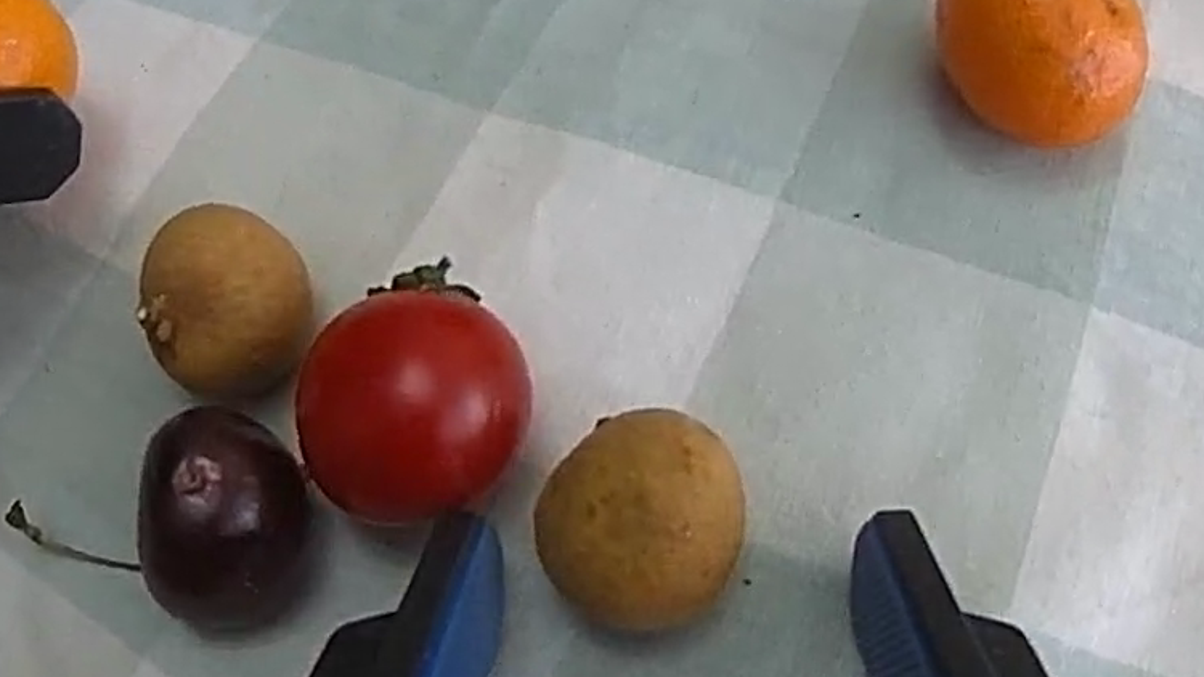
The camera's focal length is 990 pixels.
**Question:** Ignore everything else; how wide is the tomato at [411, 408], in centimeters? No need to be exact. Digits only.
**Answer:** 3

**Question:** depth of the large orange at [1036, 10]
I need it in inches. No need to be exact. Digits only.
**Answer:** 5

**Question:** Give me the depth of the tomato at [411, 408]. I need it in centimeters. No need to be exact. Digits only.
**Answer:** 12

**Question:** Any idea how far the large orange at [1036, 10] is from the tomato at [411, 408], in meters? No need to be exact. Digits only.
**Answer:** 0.11

